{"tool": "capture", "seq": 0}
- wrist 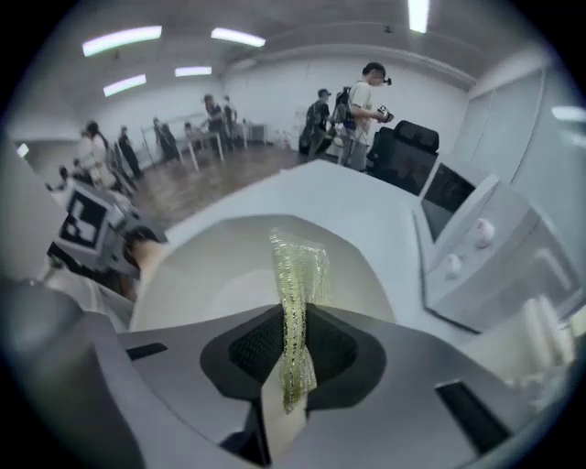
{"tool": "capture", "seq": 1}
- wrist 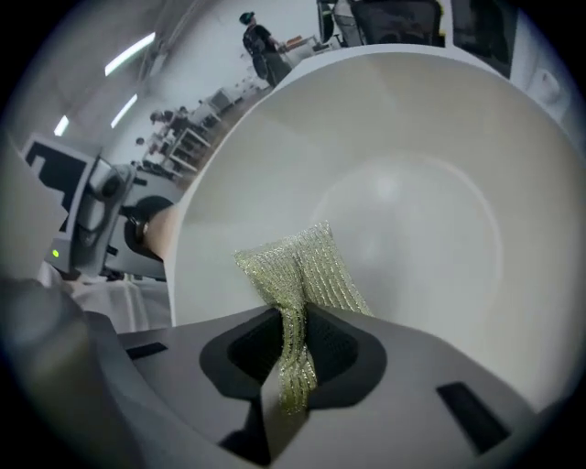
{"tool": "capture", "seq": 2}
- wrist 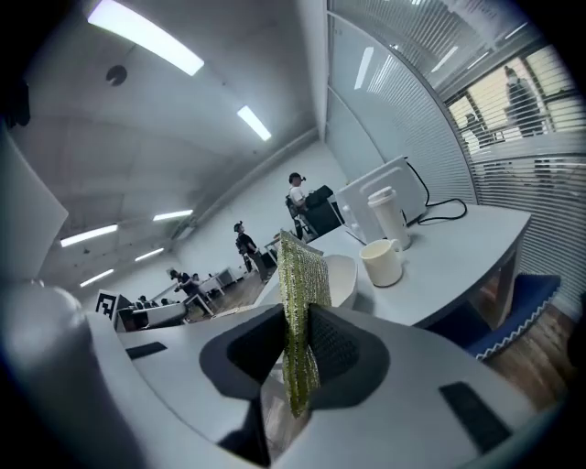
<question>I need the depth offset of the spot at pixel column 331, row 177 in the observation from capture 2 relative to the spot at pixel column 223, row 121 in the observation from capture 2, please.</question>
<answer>Roughly 144 centimeters</answer>
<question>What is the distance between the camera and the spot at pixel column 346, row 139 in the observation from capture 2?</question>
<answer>Roughly 210 centimeters</answer>
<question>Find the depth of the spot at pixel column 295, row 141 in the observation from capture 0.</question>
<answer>Roughly 365 centimeters</answer>
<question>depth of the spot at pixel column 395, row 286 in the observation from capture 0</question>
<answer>Roughly 24 centimeters</answer>
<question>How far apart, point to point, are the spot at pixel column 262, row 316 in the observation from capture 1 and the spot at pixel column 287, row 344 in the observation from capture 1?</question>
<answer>Roughly 4 centimeters</answer>
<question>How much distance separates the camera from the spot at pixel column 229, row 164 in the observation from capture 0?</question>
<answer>Roughly 281 centimeters</answer>
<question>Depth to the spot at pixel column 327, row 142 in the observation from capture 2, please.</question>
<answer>Roughly 319 centimeters</answer>
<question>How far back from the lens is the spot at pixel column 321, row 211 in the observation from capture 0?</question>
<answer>Roughly 40 centimeters</answer>
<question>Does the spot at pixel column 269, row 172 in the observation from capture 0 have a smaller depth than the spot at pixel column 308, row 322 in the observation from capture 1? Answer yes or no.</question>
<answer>No</answer>
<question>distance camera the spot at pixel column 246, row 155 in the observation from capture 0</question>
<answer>Roughly 332 centimeters</answer>
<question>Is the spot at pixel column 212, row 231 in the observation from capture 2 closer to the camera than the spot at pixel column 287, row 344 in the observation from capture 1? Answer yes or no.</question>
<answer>No</answer>
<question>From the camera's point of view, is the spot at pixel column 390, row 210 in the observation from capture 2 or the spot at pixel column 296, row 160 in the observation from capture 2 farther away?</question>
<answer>The spot at pixel column 296, row 160 in the observation from capture 2</answer>
